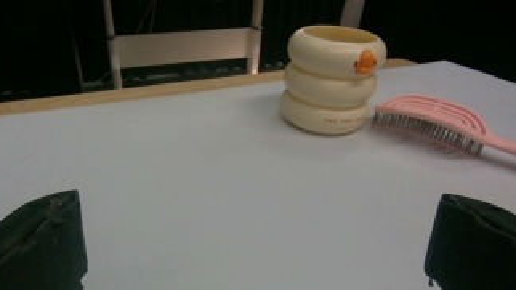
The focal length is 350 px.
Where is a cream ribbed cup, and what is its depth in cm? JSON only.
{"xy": [332, 77], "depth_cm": 35.5}
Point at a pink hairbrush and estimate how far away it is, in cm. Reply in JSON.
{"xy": [462, 132], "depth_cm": 35.8}
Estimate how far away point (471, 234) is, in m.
0.076
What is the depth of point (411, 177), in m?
0.335
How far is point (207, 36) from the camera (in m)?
1.777
